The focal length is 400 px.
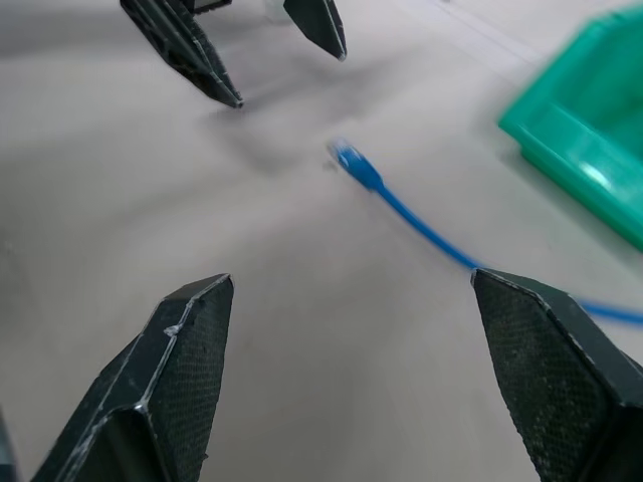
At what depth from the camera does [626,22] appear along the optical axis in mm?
218

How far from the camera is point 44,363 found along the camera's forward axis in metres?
0.15

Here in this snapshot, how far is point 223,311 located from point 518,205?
18.9cm

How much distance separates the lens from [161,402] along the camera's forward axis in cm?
6.1

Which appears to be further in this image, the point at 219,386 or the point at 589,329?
the point at 219,386

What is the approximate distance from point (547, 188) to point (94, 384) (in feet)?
0.81

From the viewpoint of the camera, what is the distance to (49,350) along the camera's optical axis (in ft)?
0.51

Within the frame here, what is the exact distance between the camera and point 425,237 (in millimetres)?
202

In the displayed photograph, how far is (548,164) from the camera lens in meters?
0.21

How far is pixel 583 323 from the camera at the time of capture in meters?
0.07

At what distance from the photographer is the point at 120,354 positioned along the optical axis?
0.07m

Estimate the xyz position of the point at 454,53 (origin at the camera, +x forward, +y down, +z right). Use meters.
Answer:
(0.311, -0.149, 0.109)

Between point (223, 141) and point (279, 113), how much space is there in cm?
4.1

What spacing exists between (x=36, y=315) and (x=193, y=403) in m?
0.13

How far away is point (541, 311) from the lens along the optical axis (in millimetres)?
71

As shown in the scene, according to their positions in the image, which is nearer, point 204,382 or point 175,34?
point 204,382

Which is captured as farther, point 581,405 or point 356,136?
point 356,136

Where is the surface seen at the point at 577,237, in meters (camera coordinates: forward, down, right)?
(0.213, -0.002, 0.141)

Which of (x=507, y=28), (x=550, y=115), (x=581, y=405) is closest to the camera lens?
(x=581, y=405)

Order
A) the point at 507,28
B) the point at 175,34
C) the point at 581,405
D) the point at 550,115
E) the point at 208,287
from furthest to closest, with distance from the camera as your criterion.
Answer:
the point at 507,28, the point at 550,115, the point at 175,34, the point at 208,287, the point at 581,405

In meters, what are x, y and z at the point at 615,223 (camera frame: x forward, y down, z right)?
(0.203, -0.009, 0.155)

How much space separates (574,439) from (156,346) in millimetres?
69

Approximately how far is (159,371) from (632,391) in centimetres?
7.0
